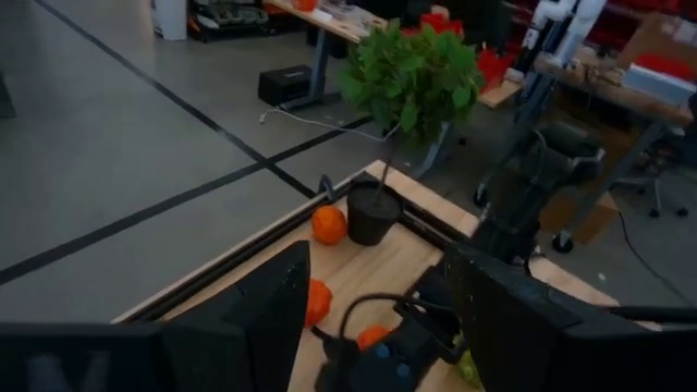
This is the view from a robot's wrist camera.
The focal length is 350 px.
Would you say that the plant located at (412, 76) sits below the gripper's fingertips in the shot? No.
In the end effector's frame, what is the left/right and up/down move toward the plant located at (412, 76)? Move 7.6 centimetres right and 4.8 centimetres up.
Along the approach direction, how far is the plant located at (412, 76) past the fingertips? Approximately 43.6 centimetres.
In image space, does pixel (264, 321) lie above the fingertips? No.
